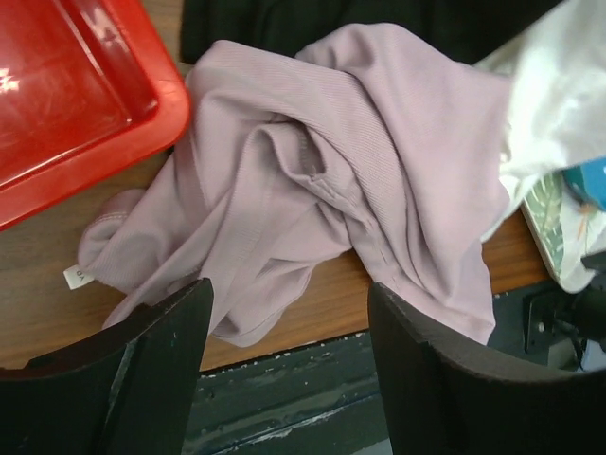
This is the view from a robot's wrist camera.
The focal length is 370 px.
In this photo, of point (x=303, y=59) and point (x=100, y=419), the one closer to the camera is point (x=100, y=419).
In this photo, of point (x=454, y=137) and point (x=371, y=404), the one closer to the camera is point (x=454, y=137).
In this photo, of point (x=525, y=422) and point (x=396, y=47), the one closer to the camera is point (x=525, y=422).
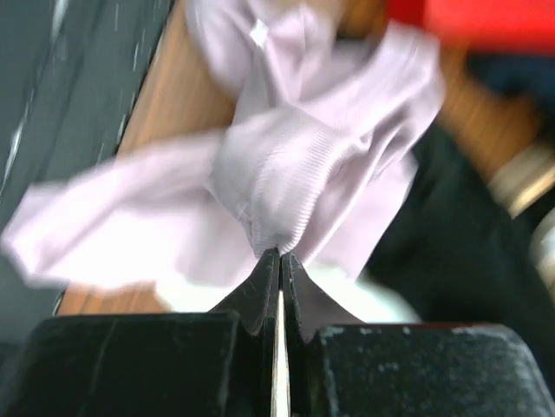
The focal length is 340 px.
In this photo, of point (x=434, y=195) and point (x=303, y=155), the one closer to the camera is point (x=303, y=155).
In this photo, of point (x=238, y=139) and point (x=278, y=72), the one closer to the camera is point (x=238, y=139).
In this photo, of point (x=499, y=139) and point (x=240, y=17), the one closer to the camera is point (x=240, y=17).
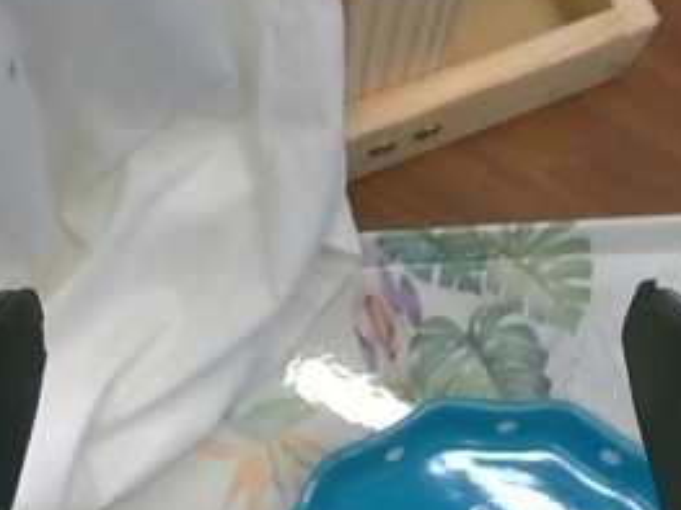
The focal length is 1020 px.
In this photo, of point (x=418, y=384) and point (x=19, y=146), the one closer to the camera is point (x=19, y=146).
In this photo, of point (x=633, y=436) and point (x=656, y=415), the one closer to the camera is point (x=656, y=415).
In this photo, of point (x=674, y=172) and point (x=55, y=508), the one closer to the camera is point (x=55, y=508).
